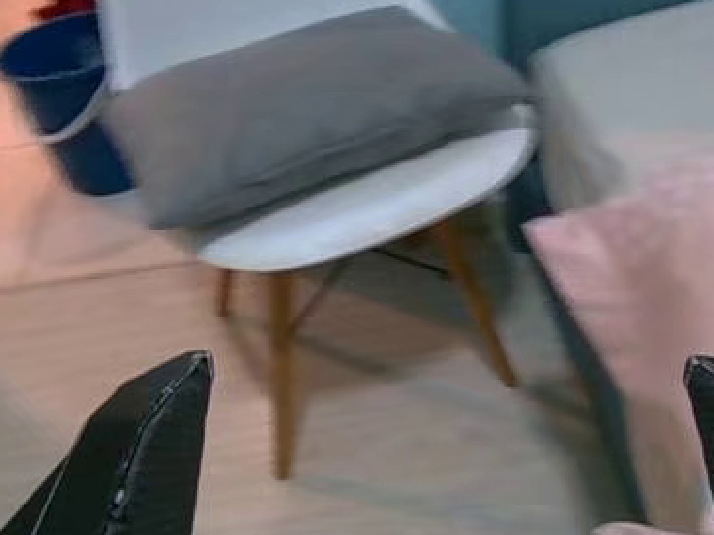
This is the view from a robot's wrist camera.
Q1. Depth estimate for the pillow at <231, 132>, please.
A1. 79.9 cm

